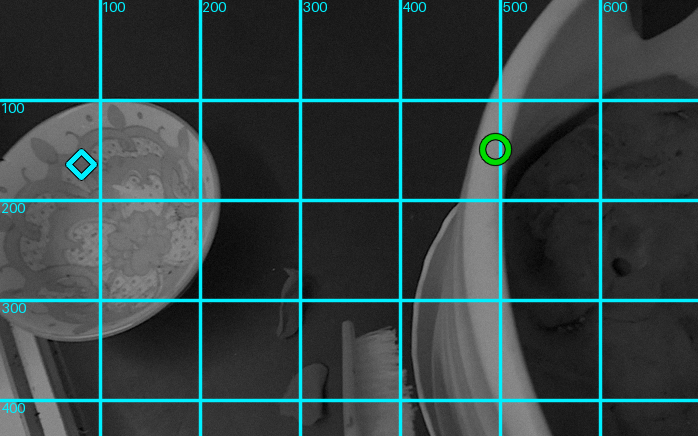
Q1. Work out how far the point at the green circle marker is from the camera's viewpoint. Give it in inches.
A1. 4.7 inches

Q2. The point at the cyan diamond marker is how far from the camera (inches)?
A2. 11.9 inches

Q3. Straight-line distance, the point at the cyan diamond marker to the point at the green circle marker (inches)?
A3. 10.5 inches

